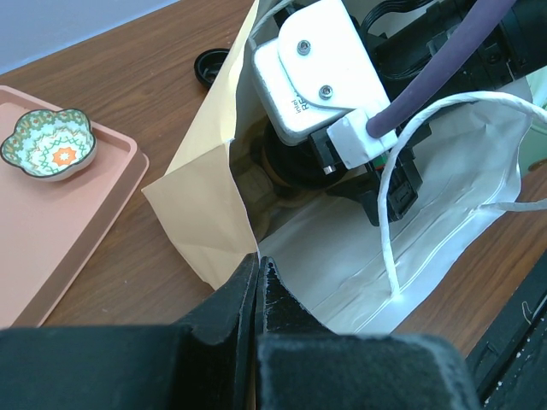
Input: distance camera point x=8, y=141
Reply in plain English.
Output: Roughly 37.8 centimetres from the viewpoint.
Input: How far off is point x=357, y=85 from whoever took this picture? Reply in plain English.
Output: Roughly 13.2 centimetres from the viewpoint.
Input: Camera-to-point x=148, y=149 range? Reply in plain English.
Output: Its depth is about 45.3 centimetres.
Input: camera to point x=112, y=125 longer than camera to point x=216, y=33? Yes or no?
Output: No.
